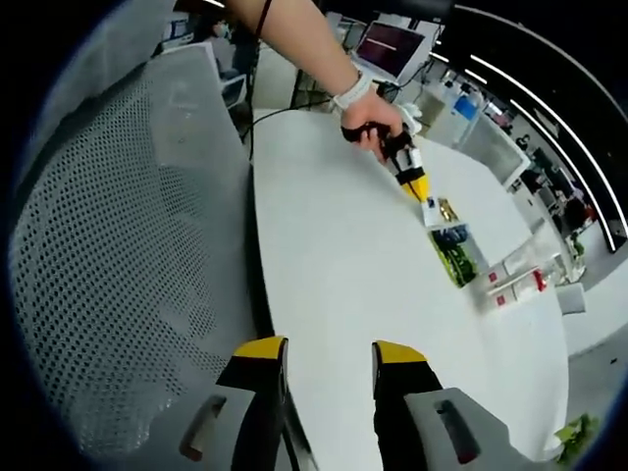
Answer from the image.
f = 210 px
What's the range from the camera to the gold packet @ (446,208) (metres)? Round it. 0.40
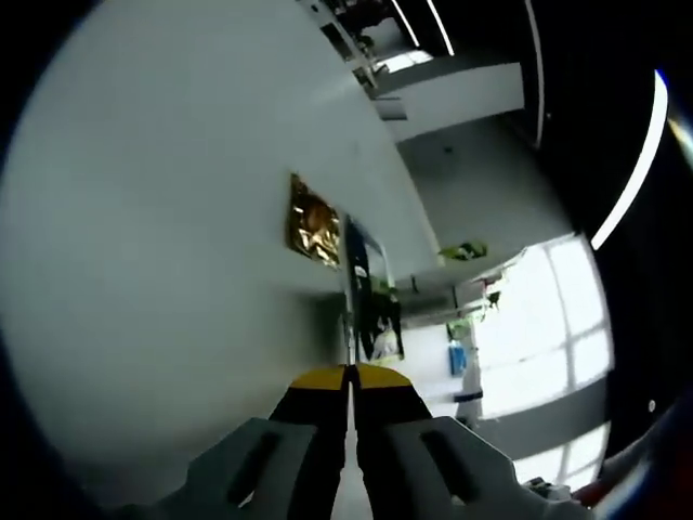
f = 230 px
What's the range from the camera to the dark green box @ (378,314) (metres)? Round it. 0.22
